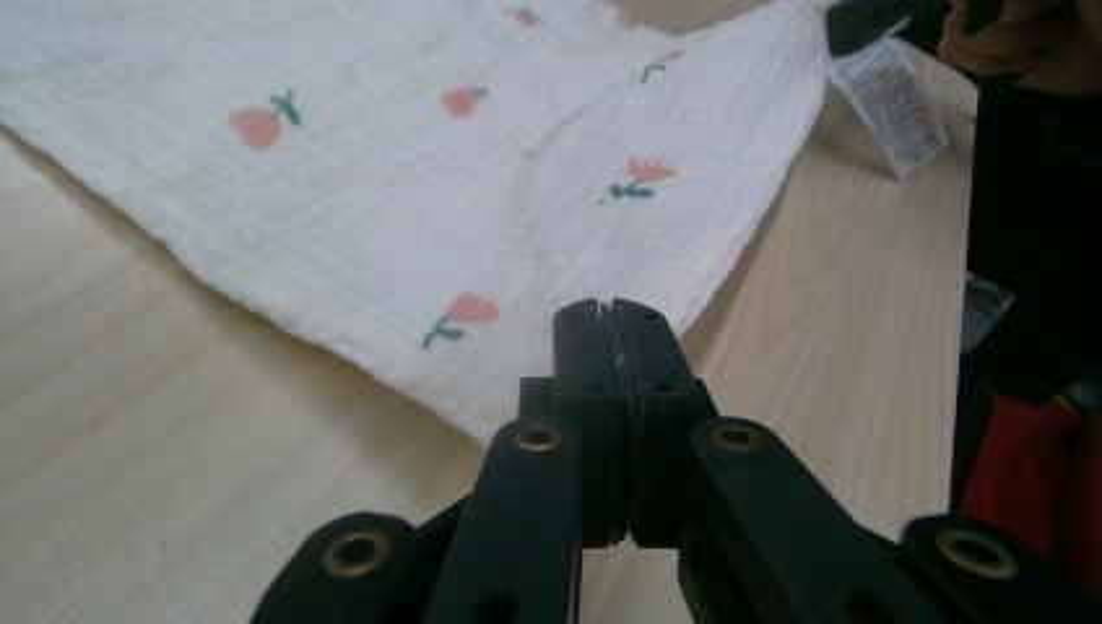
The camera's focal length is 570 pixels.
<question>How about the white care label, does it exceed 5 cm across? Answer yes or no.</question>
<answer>no</answer>
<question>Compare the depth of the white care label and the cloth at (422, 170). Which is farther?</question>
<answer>the white care label</answer>
